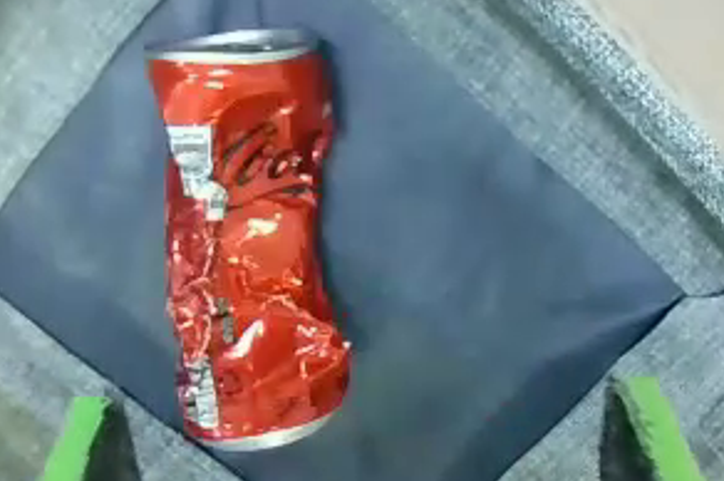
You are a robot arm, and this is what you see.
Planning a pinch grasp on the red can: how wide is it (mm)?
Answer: 45 mm
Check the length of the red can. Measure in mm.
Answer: 127 mm
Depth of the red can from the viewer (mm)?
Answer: 242 mm
